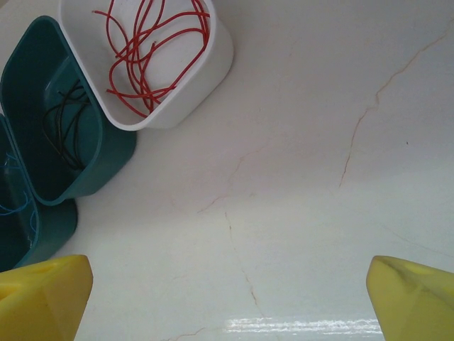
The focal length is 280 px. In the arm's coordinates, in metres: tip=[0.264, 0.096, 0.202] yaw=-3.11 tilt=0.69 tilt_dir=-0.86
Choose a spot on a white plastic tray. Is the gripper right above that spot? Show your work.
White plastic tray: pixel (82, 26)
Going straight down, the gripper lands at: (320, 216)
Error right in the image ≈ -0.302 m
Error up in the image ≈ 0.242 m
Image right, in the arm's axes = (cos(yaw), sin(yaw)) = (cos(-3.11), sin(-3.11)) = (-1.000, -0.032)
Image up, in the arm's axes = (-sin(yaw), cos(yaw)) = (0.032, -1.000)
Move = error right * image right + error up * image up = -0.302 * (-1.000, -0.032) + 0.242 * (0.032, -1.000) = (0.310, -0.232) m
Target = tip + move = (0.264, 0.096) + (0.310, -0.232) = (0.574, -0.136) m
Length of the move = sqrt(0.310^2 + (-0.232)^2) = 0.387 m
Lined up (within 0.02 m)? 0.387 >= 0.02, so no
